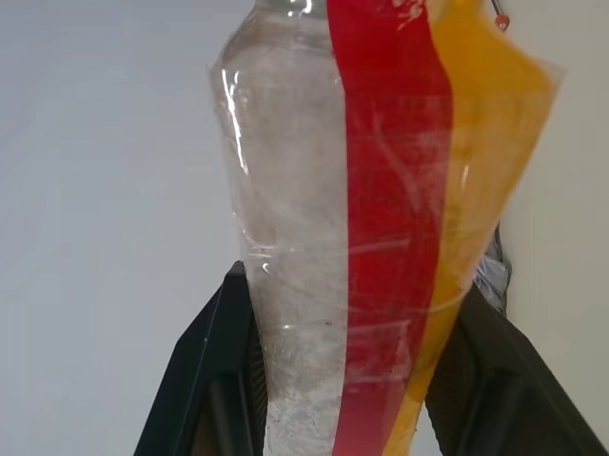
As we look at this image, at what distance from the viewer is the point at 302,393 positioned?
74 millimetres

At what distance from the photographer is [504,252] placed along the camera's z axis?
438 mm

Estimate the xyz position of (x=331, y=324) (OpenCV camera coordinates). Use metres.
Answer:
(0.004, 0.016, 0.065)

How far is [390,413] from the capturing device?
74mm

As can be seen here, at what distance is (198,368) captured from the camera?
6.1cm

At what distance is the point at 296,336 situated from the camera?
68 millimetres

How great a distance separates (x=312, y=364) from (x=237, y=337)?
0.053 ft

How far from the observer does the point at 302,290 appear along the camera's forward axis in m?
0.06

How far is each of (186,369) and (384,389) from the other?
3.6 cm

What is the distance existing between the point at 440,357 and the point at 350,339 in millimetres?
17

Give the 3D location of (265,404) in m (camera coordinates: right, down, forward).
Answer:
(-0.009, 0.036, 0.076)

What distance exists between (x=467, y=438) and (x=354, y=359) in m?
0.02

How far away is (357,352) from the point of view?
6.7 cm

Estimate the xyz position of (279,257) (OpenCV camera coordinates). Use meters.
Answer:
(-0.005, 0.005, 0.063)

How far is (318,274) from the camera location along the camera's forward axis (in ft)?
0.20

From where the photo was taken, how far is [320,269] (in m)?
0.06
